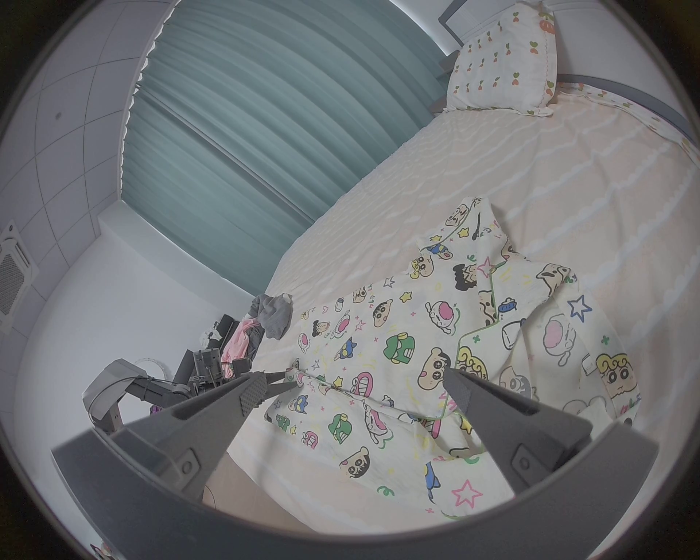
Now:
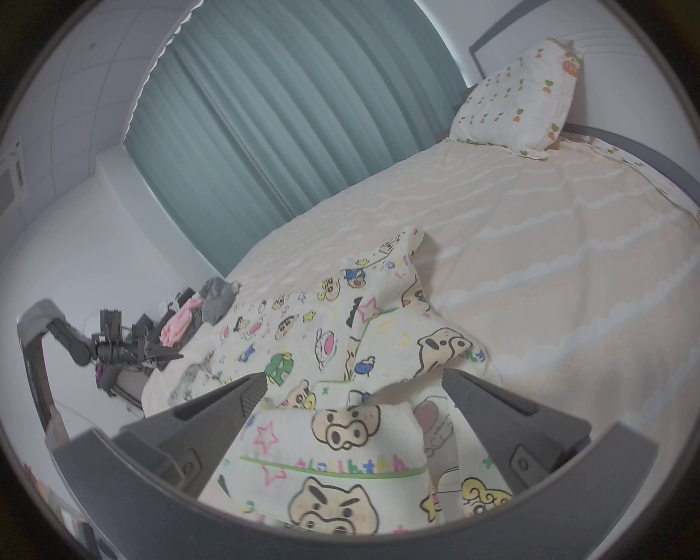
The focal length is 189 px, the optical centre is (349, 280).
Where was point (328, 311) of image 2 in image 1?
[426, 286]
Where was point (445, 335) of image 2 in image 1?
[552, 268]
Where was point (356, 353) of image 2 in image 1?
[492, 300]
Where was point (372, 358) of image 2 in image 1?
[509, 298]
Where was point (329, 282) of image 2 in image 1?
[419, 260]
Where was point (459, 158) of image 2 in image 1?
[473, 127]
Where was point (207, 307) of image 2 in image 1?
[268, 323]
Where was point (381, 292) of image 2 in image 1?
[491, 252]
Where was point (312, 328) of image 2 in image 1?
[417, 304]
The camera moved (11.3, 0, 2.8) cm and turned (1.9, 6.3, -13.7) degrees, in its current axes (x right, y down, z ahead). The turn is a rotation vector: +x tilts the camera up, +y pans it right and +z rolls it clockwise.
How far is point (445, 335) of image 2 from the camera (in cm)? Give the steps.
Same point in image 1: (552, 268)
Lens distortion: too large to triangulate
Estimated depth: about 12.0 cm
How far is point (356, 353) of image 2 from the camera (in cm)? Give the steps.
Same point in image 1: (492, 300)
Lens distortion: too large to triangulate
Estimated depth: about 14.9 cm
